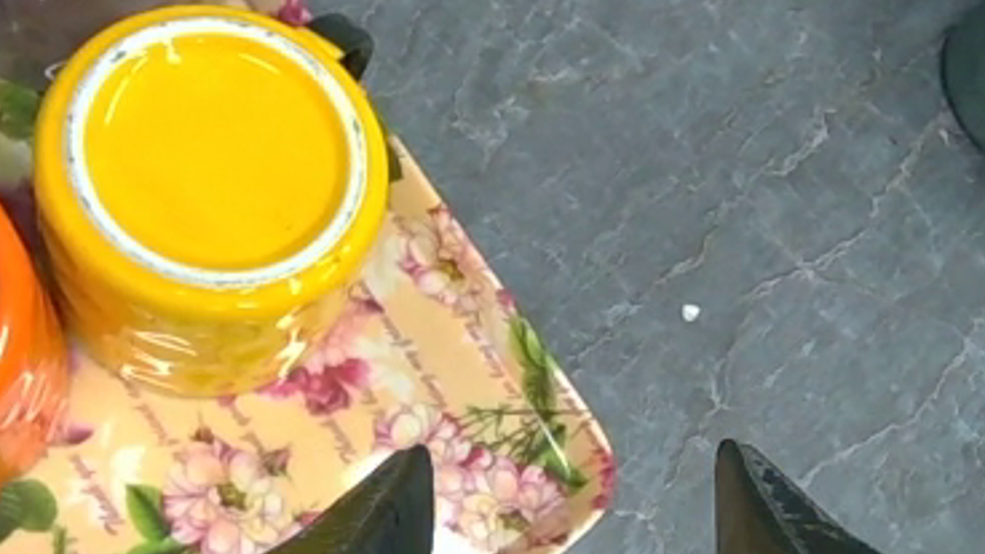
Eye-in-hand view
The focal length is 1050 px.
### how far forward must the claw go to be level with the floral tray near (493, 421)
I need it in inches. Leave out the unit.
4.8

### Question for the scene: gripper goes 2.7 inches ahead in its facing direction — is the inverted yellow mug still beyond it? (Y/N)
Y

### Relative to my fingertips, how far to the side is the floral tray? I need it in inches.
1.1 to the left

